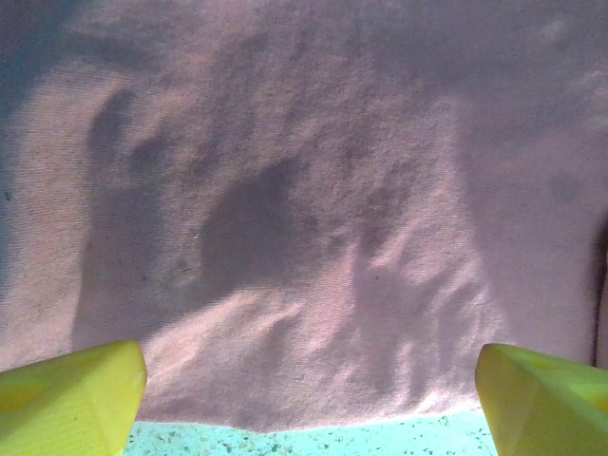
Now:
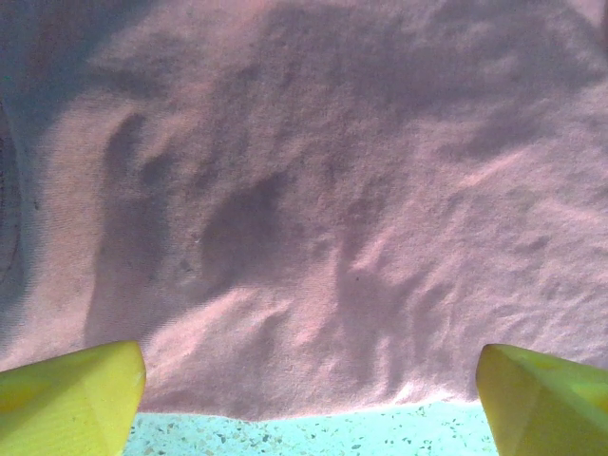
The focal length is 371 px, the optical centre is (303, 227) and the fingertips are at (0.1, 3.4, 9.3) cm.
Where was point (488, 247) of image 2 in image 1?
[524, 242]
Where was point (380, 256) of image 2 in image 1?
[402, 253]
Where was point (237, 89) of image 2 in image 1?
[242, 62]
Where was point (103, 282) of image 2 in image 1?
[90, 283]
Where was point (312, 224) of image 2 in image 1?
[326, 217]
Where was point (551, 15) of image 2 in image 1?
out of view
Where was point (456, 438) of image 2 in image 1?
[482, 449]
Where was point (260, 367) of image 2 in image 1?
[268, 375]
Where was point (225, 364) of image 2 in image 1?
[230, 371]
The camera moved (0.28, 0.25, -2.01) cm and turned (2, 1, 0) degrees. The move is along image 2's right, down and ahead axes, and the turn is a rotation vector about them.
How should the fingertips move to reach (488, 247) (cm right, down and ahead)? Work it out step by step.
In image 1: (524, 242)
Lens distortion: small
Without the rotation = (524, 242) rotated by (-2, -1, 0) degrees = (516, 255)
Parallax in x = 516 − 488 = 28 px
Pixels from centre = 516 − 303 = 213 px
Depth = (focal length × move right − pixels from centre × move ahead) / parallax = (371 × 0.28 − 213 × (-2.01)) / 28 = (103.88 − (-428.13)) / 28 = 532.01 / 28 = 19.0 cm
Right of the camera = (x − centre x) × depth / focal length = (488 − 303) × 19.0 / 371 = 9.5 cm
Down from the camera = (y − centre y) × depth / focal length = (247 − 227) × 19.0 / 371 = 1.0 cm
From the fingertips = (right, down, depth) − fingertips = (9.5, 1.0, 19.0) − (0.1, 3.4, 9.3) = (9.4, -2.4, 9.7) cm
Would the fingertips close on that exact spot? no
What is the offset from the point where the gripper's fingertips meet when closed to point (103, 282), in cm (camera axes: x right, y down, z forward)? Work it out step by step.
In image 1: (90, 283)
Lens distortion: small
Without the rotation = (90, 283) rotated by (-2, -1, 0) degrees = (80, 297)
Parallax in x = 80 − 103 = -23 px
Pixels from centre = 80 − 303 = -223 px
Depth = (focal length × move right − pixels from centre × move ahead) / parallax = (371 × 0.28 − (-223) × (-2.01)) / (-23) = (103.88 − 448.23) / (-23) = -344.35 / (-23) = 15.0 cm
Right of the camera = (x − centre x) × depth / focal length = (103 − 303) × 15.0 / 371 = -8.1 cm
Down from the camera = (y − centre y) × depth / focal length = (282 − 227) × 15.0 / 371 = 2.2 cm
From the fingertips = (right, down, depth) − fingertips = (-8.1, 2.2, 15.0) − (0.1, 3.4, 9.3) = (-8.2, -1.2, 5.7) cm
Would the fingertips close on that exact spot? no
